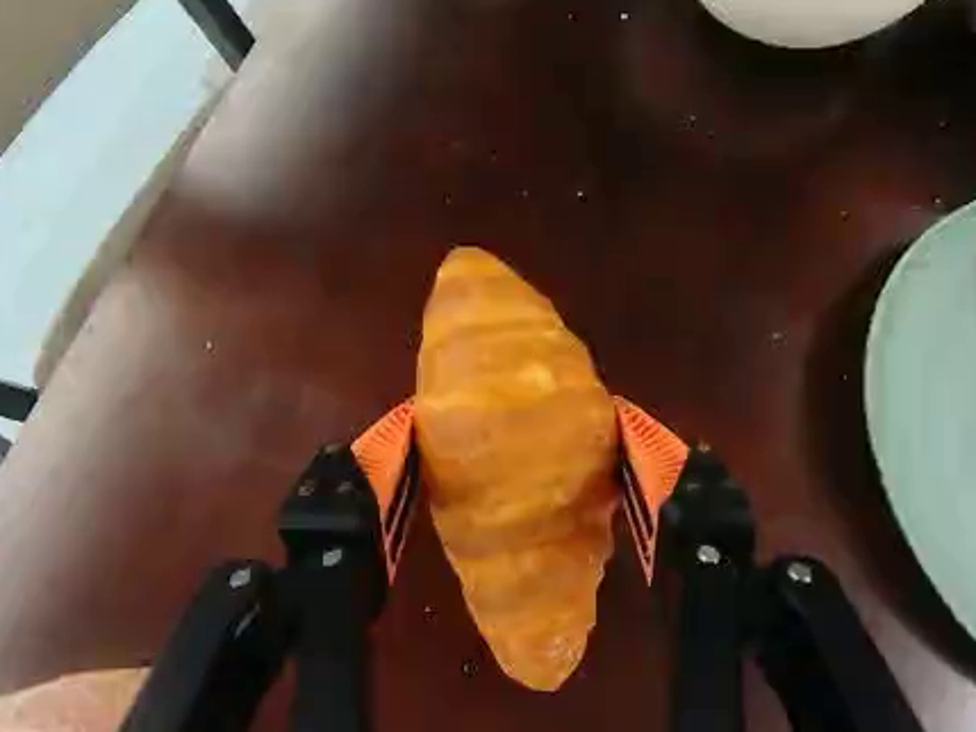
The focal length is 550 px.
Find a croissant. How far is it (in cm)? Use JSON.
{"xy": [513, 405], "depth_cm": 16.0}
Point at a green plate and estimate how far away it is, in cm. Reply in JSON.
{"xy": [963, 437], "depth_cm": 24.5}
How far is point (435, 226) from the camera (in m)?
0.278
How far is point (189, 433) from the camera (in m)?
0.242
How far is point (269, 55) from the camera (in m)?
0.309
